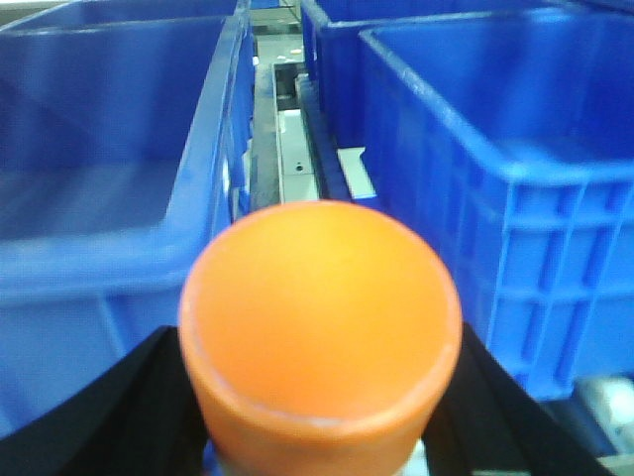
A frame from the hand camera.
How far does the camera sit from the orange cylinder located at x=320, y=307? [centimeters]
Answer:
8.1 cm or so.
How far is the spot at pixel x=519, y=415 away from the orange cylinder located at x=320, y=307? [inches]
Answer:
approx 1.4 in
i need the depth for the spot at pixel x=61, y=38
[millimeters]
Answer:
Estimated at 579 mm.
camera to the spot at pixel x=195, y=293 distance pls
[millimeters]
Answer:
86 mm.
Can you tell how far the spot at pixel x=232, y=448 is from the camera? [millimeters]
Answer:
Its depth is about 80 mm.
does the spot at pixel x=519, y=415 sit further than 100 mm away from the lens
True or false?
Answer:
False.
